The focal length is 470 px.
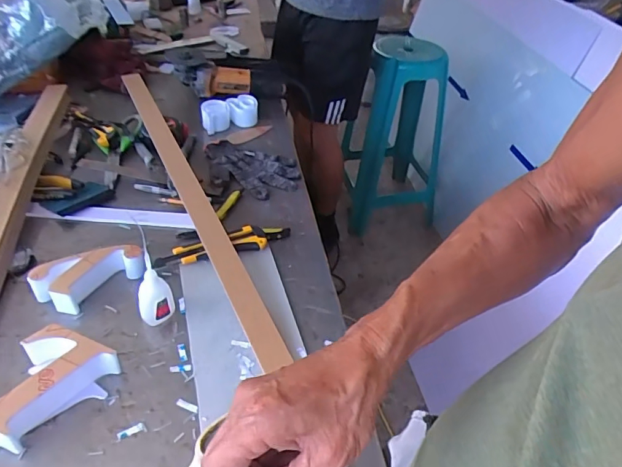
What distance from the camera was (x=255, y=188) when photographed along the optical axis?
84.3 cm

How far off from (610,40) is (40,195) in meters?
1.578

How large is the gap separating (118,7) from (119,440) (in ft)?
3.969

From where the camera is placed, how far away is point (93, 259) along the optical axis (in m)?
0.632

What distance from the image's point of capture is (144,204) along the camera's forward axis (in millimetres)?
779

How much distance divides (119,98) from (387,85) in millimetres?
940

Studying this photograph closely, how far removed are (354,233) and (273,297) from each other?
1.304 meters

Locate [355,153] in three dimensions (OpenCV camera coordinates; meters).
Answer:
(0.204, -0.367, 2.137)

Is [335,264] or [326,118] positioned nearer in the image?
[326,118]

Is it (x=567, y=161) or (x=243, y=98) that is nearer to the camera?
(x=567, y=161)

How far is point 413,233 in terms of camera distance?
191.0 centimetres

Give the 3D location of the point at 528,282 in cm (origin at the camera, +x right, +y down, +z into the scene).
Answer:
(18.0, 4.1, 38.8)

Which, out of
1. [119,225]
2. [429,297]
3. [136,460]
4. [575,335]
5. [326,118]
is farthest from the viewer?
[326,118]

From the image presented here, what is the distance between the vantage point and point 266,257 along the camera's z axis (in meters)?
0.710

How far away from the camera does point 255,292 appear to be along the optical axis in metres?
0.642

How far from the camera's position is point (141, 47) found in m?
1.211

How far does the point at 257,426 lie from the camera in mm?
260

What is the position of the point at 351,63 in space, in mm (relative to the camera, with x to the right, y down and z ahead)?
(123, -517, 1422)

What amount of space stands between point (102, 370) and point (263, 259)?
0.866 feet

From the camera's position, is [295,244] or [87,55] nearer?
[295,244]

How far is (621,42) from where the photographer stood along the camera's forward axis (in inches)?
55.89

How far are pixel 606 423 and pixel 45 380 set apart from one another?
1.635 feet

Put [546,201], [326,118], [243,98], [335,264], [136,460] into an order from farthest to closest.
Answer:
[335,264]
[326,118]
[243,98]
[136,460]
[546,201]
